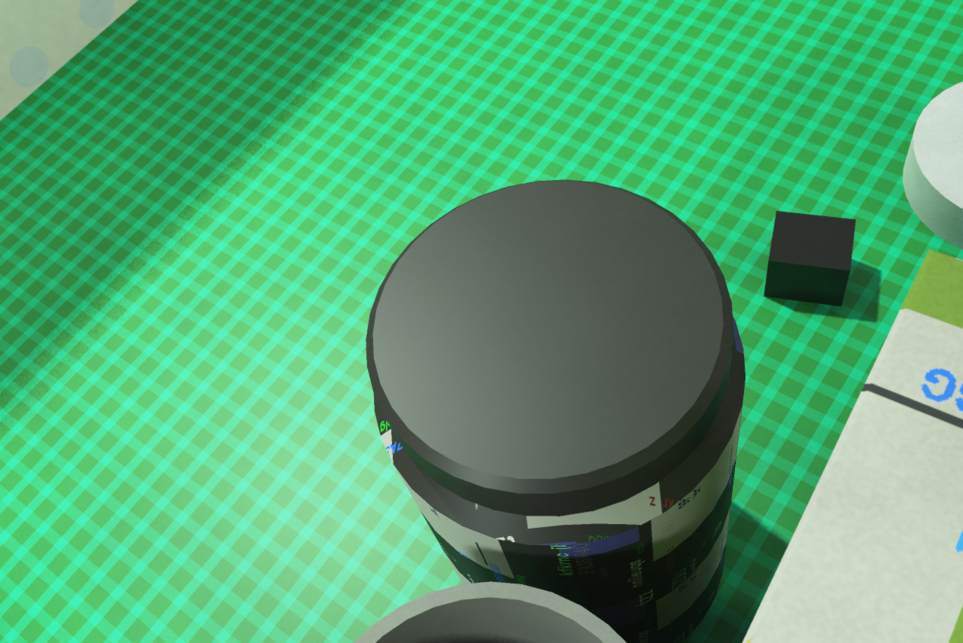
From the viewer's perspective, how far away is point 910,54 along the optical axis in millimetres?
391

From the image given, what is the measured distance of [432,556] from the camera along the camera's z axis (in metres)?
0.313

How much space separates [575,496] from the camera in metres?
0.179

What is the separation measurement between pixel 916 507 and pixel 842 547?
1.0 centimetres

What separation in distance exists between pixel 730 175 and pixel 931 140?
0.069 meters

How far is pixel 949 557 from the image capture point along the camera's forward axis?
11.3cm

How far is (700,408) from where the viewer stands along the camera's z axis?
18.0cm

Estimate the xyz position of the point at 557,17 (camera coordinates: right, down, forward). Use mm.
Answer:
(34, -134, 436)

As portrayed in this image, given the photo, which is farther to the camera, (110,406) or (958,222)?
(110,406)

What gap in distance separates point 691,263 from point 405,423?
2.54 inches

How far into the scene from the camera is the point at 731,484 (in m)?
0.229

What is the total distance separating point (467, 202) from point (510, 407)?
0.051 metres

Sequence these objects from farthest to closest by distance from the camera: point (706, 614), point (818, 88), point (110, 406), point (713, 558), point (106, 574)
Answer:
1. point (818, 88)
2. point (110, 406)
3. point (106, 574)
4. point (706, 614)
5. point (713, 558)

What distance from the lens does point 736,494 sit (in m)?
0.307

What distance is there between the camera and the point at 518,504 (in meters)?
0.183

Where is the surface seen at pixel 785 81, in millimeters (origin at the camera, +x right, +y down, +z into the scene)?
(121, -95, 394)

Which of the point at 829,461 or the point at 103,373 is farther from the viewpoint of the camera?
the point at 103,373
